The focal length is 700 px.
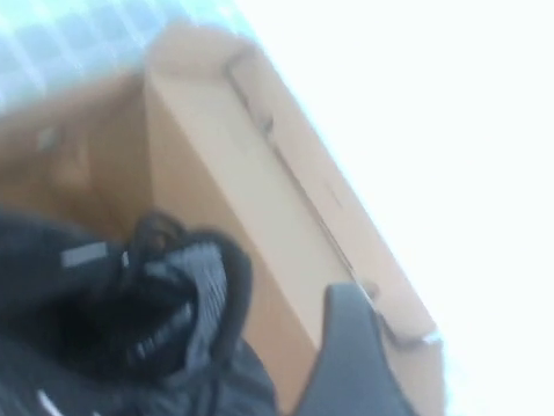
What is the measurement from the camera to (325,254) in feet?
2.093

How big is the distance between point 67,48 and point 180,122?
0.180m

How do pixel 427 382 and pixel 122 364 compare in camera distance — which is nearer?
pixel 122 364

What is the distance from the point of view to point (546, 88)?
57.9 centimetres

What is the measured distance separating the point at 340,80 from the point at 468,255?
0.697 feet

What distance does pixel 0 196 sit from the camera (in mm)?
512

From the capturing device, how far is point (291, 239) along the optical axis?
57.3 centimetres

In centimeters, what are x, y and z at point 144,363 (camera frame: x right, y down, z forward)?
(-4.3, 5.0, 22.4)

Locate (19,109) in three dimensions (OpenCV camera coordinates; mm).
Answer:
(-153, -59, 413)

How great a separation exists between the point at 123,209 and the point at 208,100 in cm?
11.0

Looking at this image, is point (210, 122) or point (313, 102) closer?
point (210, 122)

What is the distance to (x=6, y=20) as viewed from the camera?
57.4 cm

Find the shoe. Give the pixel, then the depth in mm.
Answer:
(107, 309), 234 mm

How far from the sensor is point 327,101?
0.728m

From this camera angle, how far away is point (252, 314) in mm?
520

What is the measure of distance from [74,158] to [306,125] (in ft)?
0.728

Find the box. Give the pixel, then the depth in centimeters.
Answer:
(223,181), 50.0 centimeters

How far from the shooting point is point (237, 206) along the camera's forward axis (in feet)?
1.633

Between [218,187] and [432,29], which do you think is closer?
[218,187]
